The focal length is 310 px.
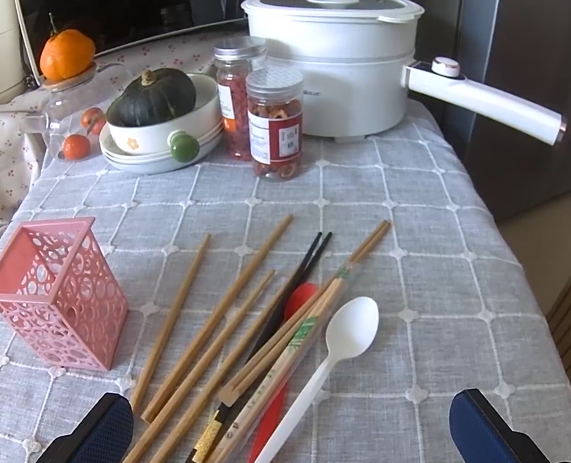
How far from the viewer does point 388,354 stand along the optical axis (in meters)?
0.262

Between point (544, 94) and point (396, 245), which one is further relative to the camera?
point (544, 94)

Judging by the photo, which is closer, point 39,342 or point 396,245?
point 39,342

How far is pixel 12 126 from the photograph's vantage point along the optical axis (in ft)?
1.675

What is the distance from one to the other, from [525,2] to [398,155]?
35.7cm

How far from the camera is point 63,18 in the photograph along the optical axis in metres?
0.455

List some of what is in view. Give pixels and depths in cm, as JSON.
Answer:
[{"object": "dark squash", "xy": [157, 107], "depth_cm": 40.6}, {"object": "white plastic spoon", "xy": [317, 375], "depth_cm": 23.8}, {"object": "white pot", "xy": [342, 67], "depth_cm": 40.3}, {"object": "pink perforated utensil holder", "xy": [56, 290], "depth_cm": 19.4}, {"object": "red spoon", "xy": [259, 450], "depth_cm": 20.8}]

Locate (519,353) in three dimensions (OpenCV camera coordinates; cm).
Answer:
(19.3, 9.5, 24.8)

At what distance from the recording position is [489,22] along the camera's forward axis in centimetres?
42.6

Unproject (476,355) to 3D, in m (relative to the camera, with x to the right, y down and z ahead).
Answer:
(0.152, 0.094, 0.253)

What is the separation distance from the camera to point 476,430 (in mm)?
81

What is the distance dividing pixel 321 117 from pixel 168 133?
0.616 ft

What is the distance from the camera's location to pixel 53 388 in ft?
0.793

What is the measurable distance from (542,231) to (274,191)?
83.2 cm

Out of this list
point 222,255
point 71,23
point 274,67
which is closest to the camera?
point 222,255

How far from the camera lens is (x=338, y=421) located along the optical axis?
22.4 centimetres

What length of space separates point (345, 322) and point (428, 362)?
7.2cm

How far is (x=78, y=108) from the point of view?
47.0 cm
